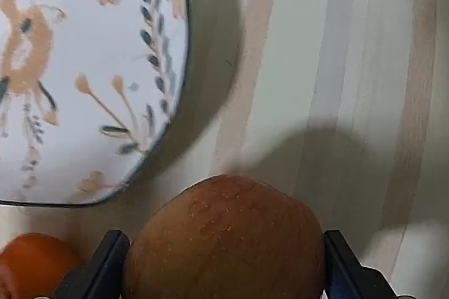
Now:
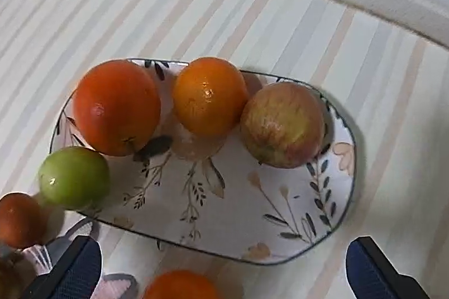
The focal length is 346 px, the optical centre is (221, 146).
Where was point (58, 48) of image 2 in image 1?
out of view
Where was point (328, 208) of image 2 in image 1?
[168, 85]
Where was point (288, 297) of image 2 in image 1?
hidden
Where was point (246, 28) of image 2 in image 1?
out of view
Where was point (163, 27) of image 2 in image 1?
out of view
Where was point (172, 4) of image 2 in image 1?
out of view
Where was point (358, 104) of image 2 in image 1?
out of view
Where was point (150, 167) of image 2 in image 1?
out of view
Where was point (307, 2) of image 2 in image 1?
out of view
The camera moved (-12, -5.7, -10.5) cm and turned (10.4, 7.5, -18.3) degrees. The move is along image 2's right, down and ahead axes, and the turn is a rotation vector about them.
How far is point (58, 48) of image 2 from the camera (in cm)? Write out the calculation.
Same point in image 1: out of view, so can't triangulate
Depth by eye ≈ 38.1 cm
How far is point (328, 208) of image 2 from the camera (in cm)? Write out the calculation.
Same point in image 1: (168, 85)
Lens distortion: too large to triangulate
Depth by eye ≈ 25.5 cm
